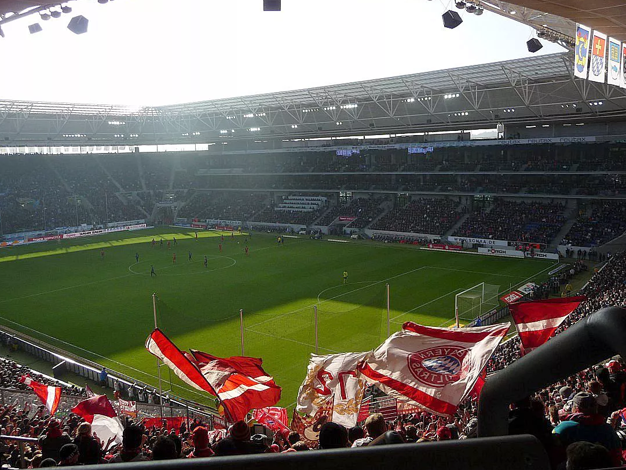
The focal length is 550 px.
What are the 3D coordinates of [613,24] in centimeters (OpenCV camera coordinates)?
(608, -425, 1110)

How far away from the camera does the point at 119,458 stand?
18.0 ft

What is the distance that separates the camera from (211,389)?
1084 cm

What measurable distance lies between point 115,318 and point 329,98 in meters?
36.6

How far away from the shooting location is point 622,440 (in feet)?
14.0

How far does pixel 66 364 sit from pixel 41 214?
53905mm

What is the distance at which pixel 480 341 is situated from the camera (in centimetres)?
1060

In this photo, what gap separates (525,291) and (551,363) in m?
31.7

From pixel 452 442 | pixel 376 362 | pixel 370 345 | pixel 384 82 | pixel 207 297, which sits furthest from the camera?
pixel 384 82

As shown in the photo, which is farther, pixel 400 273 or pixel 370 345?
pixel 400 273

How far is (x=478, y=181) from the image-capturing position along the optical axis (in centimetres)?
6327

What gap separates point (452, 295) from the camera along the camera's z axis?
34.0 metres

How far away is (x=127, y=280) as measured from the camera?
41.2 meters

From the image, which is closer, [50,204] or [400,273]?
[400,273]

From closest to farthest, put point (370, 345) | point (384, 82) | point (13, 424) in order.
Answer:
point (13, 424)
point (370, 345)
point (384, 82)

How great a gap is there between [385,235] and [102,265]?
28.7 metres

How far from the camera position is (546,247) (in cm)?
4771

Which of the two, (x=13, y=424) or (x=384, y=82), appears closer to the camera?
(x=13, y=424)

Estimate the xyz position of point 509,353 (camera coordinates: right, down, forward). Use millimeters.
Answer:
(6704, 4040, 18819)

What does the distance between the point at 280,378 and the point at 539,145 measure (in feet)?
164

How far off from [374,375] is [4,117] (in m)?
64.4

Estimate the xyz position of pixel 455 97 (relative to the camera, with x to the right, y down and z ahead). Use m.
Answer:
(14.68, -14.15, 56.47)

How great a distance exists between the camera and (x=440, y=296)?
3400cm
